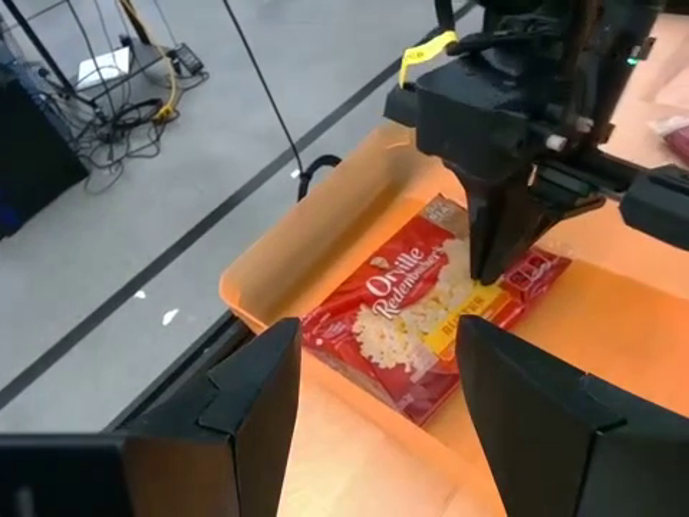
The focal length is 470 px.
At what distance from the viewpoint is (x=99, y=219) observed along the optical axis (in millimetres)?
1931

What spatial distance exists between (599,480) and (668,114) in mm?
425

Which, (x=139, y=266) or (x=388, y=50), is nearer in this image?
(x=139, y=266)

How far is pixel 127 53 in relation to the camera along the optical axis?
2.598 meters

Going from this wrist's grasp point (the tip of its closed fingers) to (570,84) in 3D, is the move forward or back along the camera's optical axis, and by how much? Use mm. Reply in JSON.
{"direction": "forward", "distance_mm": 76}

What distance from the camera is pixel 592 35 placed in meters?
0.196

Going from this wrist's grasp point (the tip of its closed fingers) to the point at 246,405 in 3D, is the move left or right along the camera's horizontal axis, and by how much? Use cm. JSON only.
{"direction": "left", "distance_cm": 2.2}

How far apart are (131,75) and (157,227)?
4.001ft

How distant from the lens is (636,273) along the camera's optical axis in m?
0.292

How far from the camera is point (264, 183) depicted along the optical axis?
185.2cm

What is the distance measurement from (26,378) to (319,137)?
4.513 feet

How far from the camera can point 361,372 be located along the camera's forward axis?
27.4 cm

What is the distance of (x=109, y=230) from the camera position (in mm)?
1867

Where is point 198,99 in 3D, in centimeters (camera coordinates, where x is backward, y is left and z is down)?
(-242.1, 76.3, -82.9)

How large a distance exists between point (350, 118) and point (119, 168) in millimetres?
1099

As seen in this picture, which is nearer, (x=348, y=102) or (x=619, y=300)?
(x=619, y=300)

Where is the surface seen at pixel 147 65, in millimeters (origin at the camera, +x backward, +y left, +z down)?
(-2592, 1111, -1085)

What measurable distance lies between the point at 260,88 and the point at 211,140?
429mm

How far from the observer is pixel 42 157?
78.25 inches

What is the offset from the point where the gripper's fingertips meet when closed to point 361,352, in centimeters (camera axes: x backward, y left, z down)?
(-17.0, -0.1, 3.6)

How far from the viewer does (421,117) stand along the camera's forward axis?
0.208 meters

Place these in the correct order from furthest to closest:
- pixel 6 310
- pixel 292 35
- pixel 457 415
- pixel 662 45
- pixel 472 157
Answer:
1. pixel 292 35
2. pixel 6 310
3. pixel 662 45
4. pixel 457 415
5. pixel 472 157

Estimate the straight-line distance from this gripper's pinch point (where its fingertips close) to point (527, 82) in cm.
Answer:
13.1

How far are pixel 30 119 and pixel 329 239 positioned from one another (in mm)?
2115

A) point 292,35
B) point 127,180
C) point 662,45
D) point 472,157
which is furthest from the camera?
point 292,35

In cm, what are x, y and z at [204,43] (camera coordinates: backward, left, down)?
(-285.5, 86.5, -132.4)

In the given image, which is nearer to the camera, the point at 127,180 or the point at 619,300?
the point at 619,300
